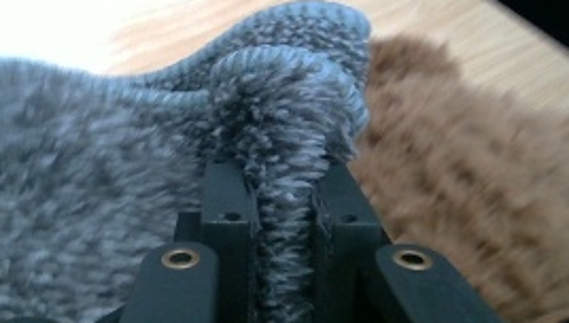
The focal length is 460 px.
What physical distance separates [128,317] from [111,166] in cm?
6.7

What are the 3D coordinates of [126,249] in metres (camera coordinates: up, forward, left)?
(-0.022, 0.110, 0.039)

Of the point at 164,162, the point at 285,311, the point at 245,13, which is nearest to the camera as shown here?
the point at 285,311

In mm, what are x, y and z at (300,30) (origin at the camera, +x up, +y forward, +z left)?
(31, 112, -3)

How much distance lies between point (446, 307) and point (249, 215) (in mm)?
37

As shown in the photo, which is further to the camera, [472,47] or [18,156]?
[472,47]

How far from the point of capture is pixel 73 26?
0.30 meters

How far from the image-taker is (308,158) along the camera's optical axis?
100mm

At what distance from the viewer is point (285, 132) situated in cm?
10.1

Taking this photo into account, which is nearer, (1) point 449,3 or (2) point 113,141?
(2) point 113,141

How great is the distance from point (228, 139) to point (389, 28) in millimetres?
316

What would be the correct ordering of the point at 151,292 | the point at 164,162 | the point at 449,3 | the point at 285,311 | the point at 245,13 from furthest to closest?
the point at 449,3 → the point at 245,13 → the point at 164,162 → the point at 285,311 → the point at 151,292

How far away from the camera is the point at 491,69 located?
1.268 feet

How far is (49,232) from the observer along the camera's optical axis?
0.367 feet

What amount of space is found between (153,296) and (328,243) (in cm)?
3.3

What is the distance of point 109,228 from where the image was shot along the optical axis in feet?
0.37

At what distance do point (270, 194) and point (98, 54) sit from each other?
0.793 ft

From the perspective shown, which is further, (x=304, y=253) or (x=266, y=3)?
(x=266, y=3)

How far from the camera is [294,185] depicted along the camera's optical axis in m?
0.10

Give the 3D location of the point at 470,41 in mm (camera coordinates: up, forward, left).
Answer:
(98, 405, -152)

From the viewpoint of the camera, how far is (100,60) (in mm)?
290

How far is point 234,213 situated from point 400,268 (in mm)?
31

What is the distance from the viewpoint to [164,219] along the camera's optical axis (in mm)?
113
